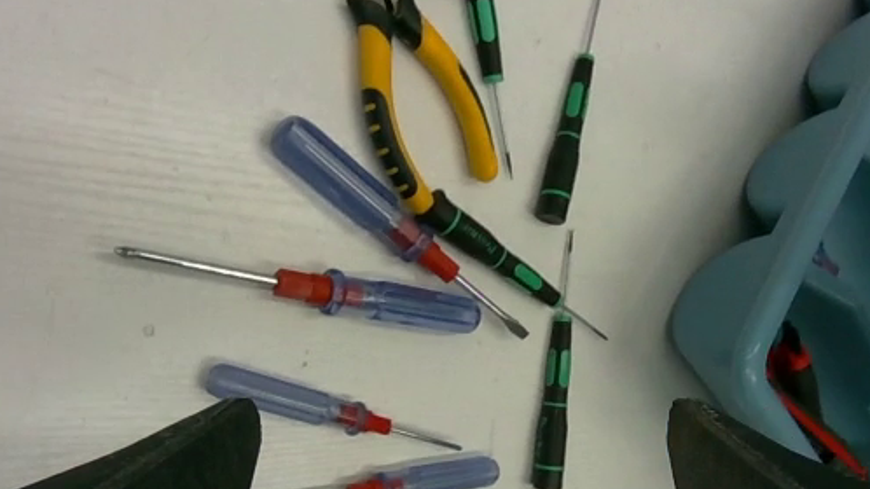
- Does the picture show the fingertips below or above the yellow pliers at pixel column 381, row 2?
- Below
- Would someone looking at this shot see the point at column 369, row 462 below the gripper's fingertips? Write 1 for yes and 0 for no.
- 1
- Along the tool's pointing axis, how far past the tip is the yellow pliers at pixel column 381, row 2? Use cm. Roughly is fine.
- 22cm
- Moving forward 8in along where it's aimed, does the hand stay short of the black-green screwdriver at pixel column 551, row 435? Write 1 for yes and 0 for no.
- 0
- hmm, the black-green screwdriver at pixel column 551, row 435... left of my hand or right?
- Right
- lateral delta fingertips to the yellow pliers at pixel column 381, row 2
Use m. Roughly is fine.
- 0.04m left
